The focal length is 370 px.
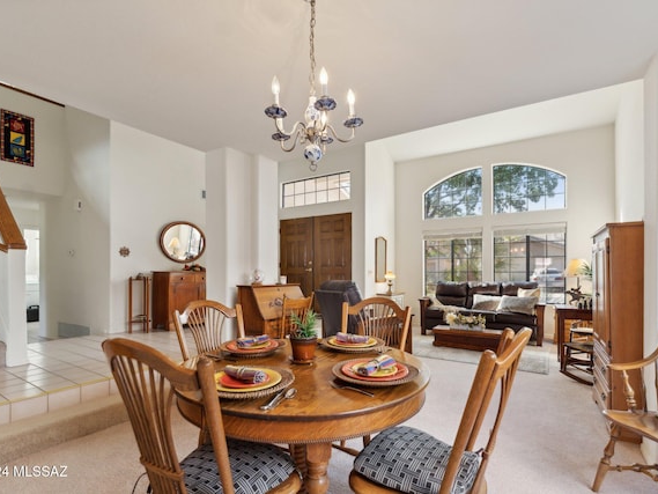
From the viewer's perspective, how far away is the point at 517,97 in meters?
2.70

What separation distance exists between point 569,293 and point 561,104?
2.79 metres

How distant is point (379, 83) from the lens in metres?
2.54

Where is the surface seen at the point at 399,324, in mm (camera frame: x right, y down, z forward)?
(487, 533, 2557)

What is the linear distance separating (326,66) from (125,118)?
1.83 m

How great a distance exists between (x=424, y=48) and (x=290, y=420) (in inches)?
80.0

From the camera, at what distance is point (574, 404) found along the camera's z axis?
3.13 meters

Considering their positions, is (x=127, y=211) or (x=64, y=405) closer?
(x=64, y=405)

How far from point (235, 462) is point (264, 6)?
1.98 m

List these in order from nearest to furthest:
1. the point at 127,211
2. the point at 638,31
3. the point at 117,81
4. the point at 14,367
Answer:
the point at 638,31 → the point at 117,81 → the point at 14,367 → the point at 127,211

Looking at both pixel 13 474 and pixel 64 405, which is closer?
pixel 13 474

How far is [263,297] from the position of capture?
3794mm

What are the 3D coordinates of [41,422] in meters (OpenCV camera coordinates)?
(-1.90, 1.16, 2.50)

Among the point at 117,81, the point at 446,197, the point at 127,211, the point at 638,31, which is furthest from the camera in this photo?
the point at 446,197

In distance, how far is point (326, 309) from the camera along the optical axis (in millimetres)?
4154

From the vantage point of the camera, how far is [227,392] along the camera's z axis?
1239 mm

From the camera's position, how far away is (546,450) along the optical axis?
92.4 inches

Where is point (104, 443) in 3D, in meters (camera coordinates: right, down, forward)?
(-1.49, 1.31, 2.51)

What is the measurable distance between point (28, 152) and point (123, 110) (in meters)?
4.32

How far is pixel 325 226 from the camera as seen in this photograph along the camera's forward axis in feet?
23.7

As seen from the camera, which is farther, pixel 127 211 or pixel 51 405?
pixel 127 211

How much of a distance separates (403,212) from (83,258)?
19.0 ft

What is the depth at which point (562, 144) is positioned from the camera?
625 cm
